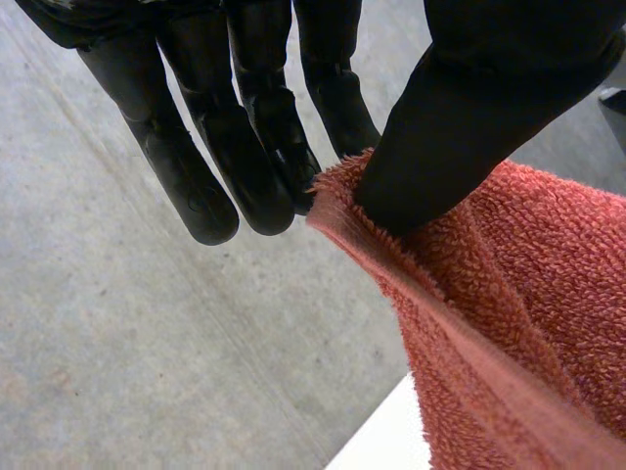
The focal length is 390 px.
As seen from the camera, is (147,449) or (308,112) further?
(308,112)

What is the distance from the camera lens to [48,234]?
0.638 meters

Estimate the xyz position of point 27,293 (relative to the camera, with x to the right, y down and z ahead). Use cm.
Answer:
(-45.4, 8.7, 60.4)

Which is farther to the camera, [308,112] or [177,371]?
[308,112]

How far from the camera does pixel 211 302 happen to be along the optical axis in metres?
0.710

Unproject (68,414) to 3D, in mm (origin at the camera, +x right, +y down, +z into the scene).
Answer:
(-374, 270, 581)

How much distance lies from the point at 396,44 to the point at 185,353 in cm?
91.1

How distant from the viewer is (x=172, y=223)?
723 millimetres

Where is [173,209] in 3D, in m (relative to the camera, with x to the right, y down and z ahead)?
(-0.268, -0.056, 0.731)

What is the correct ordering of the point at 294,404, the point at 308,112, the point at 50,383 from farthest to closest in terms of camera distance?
1. the point at 308,112
2. the point at 294,404
3. the point at 50,383

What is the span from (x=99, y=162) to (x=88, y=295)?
0.246 m

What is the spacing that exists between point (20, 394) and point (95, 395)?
0.326 feet

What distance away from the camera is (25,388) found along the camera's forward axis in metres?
0.570

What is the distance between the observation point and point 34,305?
1.978 feet

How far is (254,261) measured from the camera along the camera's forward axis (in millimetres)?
764

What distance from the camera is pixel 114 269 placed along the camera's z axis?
2.171 feet

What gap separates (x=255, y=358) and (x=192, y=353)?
0.377 feet

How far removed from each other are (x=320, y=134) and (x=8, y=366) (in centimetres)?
72.8

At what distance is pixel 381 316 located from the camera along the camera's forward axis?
2.752 feet

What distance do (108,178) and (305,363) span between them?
50.7 centimetres

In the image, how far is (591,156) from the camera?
3.994ft

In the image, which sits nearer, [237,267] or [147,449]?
[147,449]

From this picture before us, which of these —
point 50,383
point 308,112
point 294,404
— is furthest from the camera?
point 308,112
